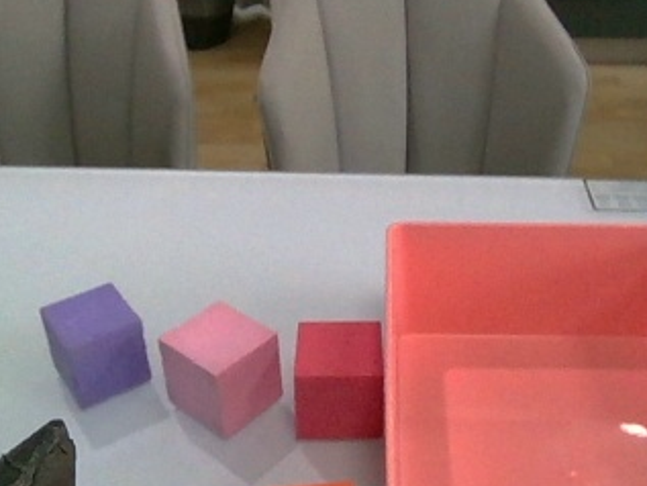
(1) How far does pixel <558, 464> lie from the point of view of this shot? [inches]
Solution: around 21.2in
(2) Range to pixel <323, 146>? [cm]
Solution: around 116.4cm
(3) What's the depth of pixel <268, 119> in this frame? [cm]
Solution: around 107.0cm
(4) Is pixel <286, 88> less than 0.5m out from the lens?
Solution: no
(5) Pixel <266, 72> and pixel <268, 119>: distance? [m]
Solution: around 0.063m
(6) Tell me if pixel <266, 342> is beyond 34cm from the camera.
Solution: yes
